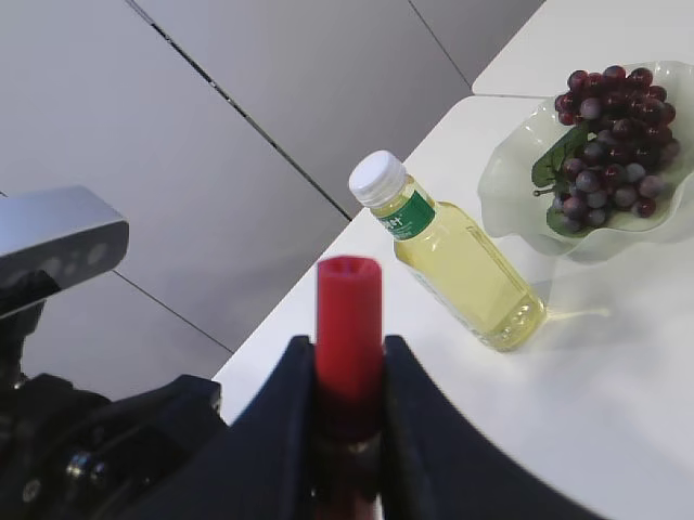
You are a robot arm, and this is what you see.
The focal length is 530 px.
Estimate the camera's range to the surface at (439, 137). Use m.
0.789m or so.
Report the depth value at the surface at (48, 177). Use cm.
The depth is 96.7cm.
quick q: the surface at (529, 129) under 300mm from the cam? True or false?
False
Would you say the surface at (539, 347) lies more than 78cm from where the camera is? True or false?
False
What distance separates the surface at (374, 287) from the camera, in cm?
Close to 10.1cm.
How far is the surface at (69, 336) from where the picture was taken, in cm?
107.0cm, roughly.
